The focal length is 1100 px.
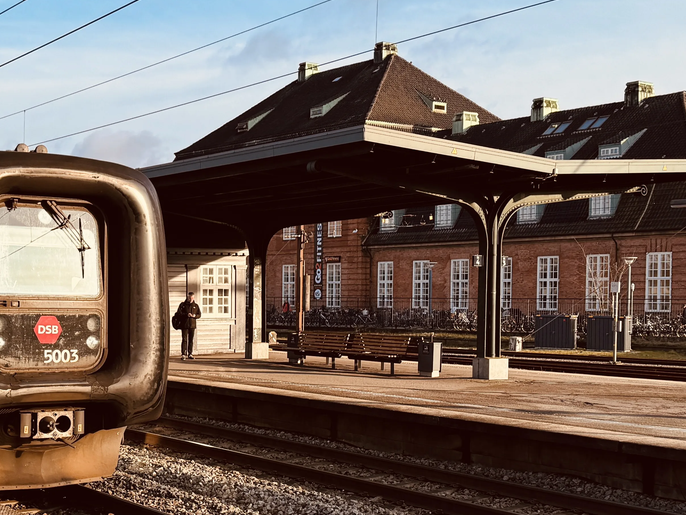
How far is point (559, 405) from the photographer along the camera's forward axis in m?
16.1

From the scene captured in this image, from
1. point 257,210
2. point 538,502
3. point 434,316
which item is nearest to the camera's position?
point 538,502

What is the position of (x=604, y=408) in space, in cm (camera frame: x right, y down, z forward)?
(359, 212, 1589)

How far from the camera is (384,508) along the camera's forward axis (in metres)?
9.89

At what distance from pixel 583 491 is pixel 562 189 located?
1084 centimetres

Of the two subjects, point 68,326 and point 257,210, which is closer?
point 68,326

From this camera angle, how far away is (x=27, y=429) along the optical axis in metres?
8.31

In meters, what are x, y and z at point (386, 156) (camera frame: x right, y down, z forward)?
(0.67, -1.63, 18.33)

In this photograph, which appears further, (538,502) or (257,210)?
(257,210)

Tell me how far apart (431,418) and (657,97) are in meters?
37.0

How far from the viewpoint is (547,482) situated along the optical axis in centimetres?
1196

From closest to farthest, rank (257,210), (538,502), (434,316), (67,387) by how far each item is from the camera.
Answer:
(67,387), (538,502), (257,210), (434,316)

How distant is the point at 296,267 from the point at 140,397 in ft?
154

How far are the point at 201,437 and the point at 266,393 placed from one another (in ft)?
6.09

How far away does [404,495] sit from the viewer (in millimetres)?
10008

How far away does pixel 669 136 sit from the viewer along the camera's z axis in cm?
4499

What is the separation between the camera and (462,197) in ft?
70.0

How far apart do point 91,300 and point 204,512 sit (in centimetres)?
219

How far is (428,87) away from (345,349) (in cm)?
3267

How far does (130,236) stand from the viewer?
901 centimetres

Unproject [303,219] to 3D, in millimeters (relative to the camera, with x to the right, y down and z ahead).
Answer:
(-929, -862, 25452)

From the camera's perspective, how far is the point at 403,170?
1986 cm

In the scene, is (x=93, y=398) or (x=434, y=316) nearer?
(x=93, y=398)
